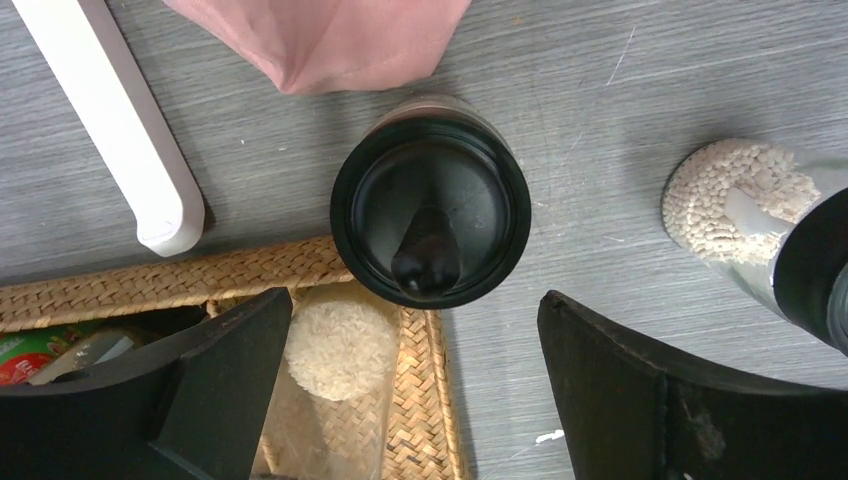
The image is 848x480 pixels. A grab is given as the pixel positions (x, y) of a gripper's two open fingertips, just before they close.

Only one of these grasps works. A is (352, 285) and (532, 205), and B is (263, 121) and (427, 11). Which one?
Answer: A

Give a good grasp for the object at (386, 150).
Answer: [[333, 166], [522, 278]]

